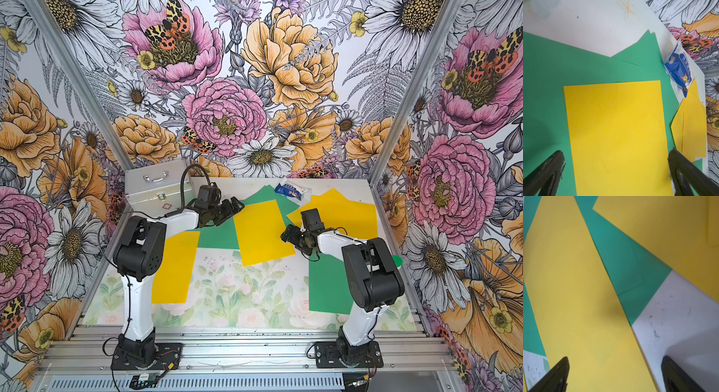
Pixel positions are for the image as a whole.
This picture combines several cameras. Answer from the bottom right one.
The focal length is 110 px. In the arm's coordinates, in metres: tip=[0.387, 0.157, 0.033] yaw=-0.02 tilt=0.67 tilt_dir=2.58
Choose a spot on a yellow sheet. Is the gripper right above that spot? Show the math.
Yellow sheet: pixel (576, 297)
Going straight down, the gripper lands at: (630, 346)
Gap right in the picture ≈ -0.085 m
Gap up in the picture ≈ 0.042 m
Picture right, in the arm's axes = (cos(yaw), sin(yaw)) = (cos(-0.02), sin(-0.02)) = (1.000, -0.020)
Picture up, in the arm's axes = (-sin(yaw), cos(yaw)) = (0.020, 1.000)
Move = gap right × picture right + gap up × picture up = -0.085 × (1.000, -0.020) + 0.042 × (0.020, 1.000) = (-0.084, 0.044) m
Goal = tip + move = (0.387, 0.157) + (-0.084, 0.044) = (0.303, 0.201) m
Distance to move = √((-0.084)² + 0.044²) = 0.095 m
Lined up (within 0.02 m)? 0.095 ≥ 0.02, so no
